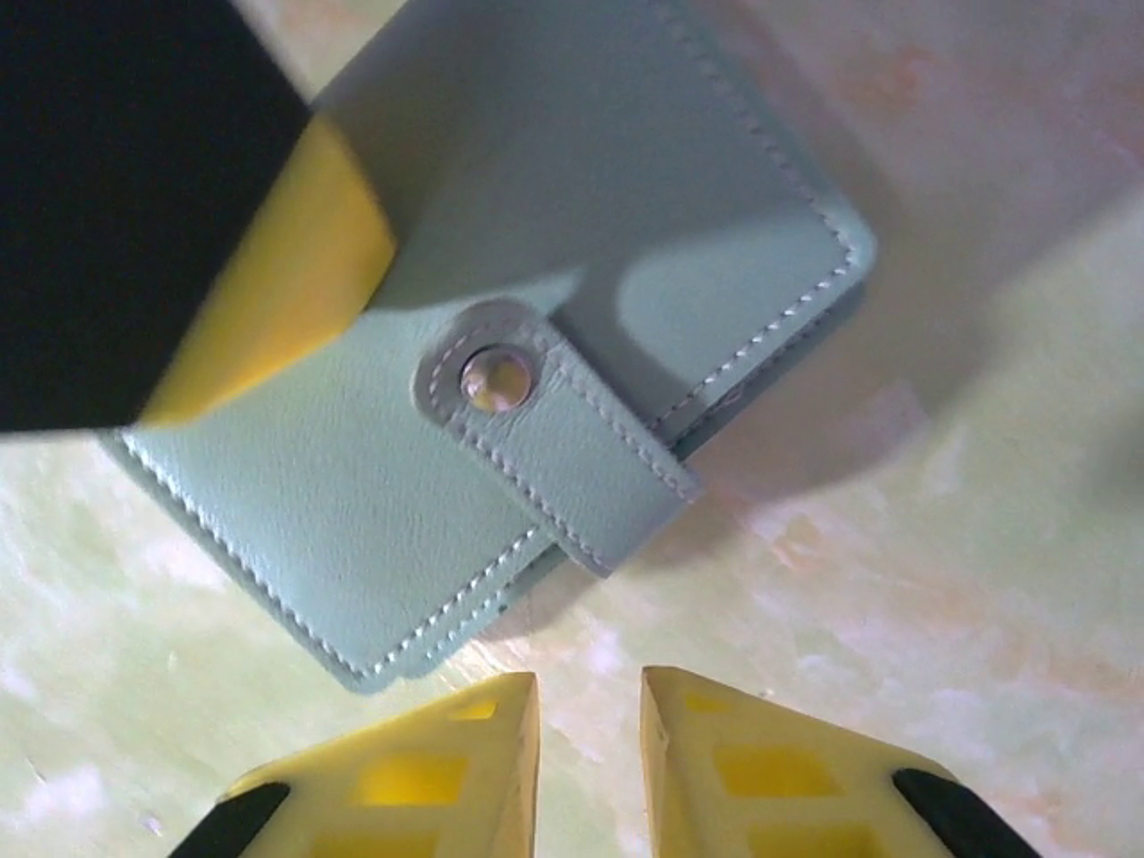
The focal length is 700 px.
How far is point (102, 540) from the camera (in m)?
0.13
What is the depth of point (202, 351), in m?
0.07
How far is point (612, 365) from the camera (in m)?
0.10
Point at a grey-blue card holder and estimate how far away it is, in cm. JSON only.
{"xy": [617, 233], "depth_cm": 9.9}
